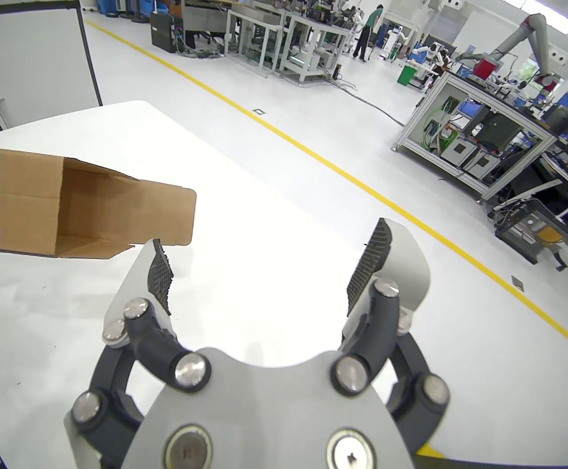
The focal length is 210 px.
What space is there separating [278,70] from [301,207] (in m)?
3.071

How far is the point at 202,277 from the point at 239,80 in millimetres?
3226

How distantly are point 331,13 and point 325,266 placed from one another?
3.856 m

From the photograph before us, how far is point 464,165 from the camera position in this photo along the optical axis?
211.9 cm

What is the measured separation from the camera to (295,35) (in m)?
3.119

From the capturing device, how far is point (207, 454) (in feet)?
0.142

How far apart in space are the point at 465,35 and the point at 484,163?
4.661 metres

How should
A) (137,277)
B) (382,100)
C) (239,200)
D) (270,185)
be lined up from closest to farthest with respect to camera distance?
(137,277) < (239,200) < (270,185) < (382,100)

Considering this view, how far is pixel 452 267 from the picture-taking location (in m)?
1.471

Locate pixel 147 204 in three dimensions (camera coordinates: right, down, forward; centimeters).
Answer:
(-15.1, -2.7, 24.9)

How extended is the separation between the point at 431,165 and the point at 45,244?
10.377 ft

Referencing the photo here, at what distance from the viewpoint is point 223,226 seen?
0.448 meters

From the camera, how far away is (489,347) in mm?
1129

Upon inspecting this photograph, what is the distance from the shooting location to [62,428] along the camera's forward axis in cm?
21.0

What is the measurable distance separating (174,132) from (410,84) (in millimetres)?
6688

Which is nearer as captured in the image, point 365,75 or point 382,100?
point 382,100

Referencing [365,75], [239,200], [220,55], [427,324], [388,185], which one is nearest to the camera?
[239,200]

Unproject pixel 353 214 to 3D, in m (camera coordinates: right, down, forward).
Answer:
(0.571, -0.096, 1.587)

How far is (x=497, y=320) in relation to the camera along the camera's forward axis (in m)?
1.261

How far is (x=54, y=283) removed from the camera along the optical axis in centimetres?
30.5

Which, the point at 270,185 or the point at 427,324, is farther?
the point at 270,185

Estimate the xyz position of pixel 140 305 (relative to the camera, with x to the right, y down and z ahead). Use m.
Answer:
(-0.049, 0.028, 0.076)

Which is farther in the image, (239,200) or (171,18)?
(171,18)
